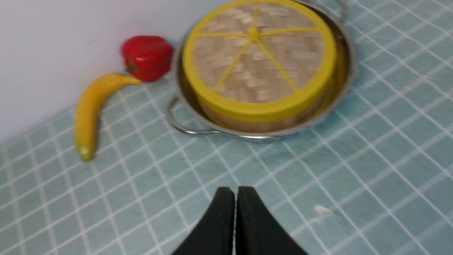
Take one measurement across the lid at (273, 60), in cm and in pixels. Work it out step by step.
Actual span ~ 21.0 cm
Opposite edges: (183, 60), (334, 60)
Span in the image = 334 - 183 = 151 px
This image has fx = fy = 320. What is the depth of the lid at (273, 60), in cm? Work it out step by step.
Distance from the camera = focal length * actual span / span in the image = 320 * 21.0 / 151 = 44.5 cm
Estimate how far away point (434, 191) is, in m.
0.394
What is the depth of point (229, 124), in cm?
43.8
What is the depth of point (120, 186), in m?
0.492
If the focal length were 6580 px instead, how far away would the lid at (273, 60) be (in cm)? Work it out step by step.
Distance from the camera = focal length * actual span / span in the image = 6580 * 21.0 / 151 = 915.1 cm
